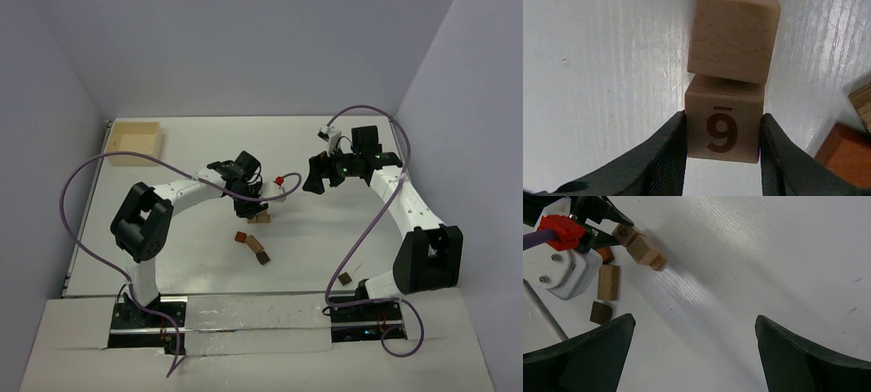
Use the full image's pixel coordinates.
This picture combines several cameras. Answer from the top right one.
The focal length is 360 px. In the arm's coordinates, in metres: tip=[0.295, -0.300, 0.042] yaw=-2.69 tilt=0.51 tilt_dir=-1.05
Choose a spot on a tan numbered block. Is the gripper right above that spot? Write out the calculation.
Tan numbered block: pixel (724, 115)
Going straight down, the gripper lands at: (723, 118)
Error right in the picture: about 0.002 m
Error up in the picture: about 0.008 m
Picture right, in the arm's axes = (cos(yaw), sin(yaw)) = (cos(-2.69), sin(-2.69)) = (-0.900, -0.436)
Picture up, in the arm's axes = (-sin(yaw), cos(yaw)) = (0.436, -0.900)
Move = error right * picture right + error up * picture up = 0.002 * (-0.900, -0.436) + 0.008 * (0.436, -0.900) = (0.002, -0.008) m
New position = tip + move = (0.295, -0.300) + (0.002, -0.008) = (0.297, -0.308) m
Length of the move = sqrt(0.002^2 + (-0.008)^2) = 0.008 m
Lined up (within 0.02 m)? 0.008 < 0.02, so yes
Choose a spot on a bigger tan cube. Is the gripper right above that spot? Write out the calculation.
Bigger tan cube: pixel (733, 30)
Going straight down, the gripper lands at: (723, 118)
Error right in the picture: about 0.004 m
Error up in the picture: about 0.040 m
Picture right, in the arm's axes = (cos(yaw), sin(yaw)) = (cos(-2.69), sin(-2.69)) = (-0.900, -0.436)
Picture up, in the arm's axes = (-sin(yaw), cos(yaw)) = (0.436, -0.900)
Move = error right * picture right + error up * picture up = 0.004 * (-0.900, -0.436) + 0.040 * (0.436, -0.900) = (0.014, -0.038) m
New position = tip + move = (0.295, -0.300) + (0.014, -0.038) = (0.309, -0.338) m
Length of the move = sqrt(0.014^2 + (-0.038)^2) = 0.040 m
Lined up (within 0.02 m)? 0.040 >= 0.02, so no
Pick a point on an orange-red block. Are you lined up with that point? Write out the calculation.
Orange-red block: pixel (854, 155)
Going straight down, the gripper lands at: (723, 118)
Error right in the picture: about 0.062 m
Error up in the picture: about -0.030 m
Picture right, in the arm's axes = (cos(yaw), sin(yaw)) = (cos(-2.69), sin(-2.69)) = (-0.900, -0.436)
Picture up, in the arm's axes = (-sin(yaw), cos(yaw)) = (0.436, -0.900)
Move = error right * picture right + error up * picture up = 0.062 * (-0.900, -0.436) + (-0.030) * (0.436, -0.900) = (-0.069, 0.000) m
New position = tip + move = (0.295, -0.300) + (-0.069, 0.000) = (0.226, -0.300) m
Length of the move = sqrt((-0.069)^2 + 0.000^2) = 0.069 m
Lined up (within 0.02 m)? 0.069 >= 0.02, so no
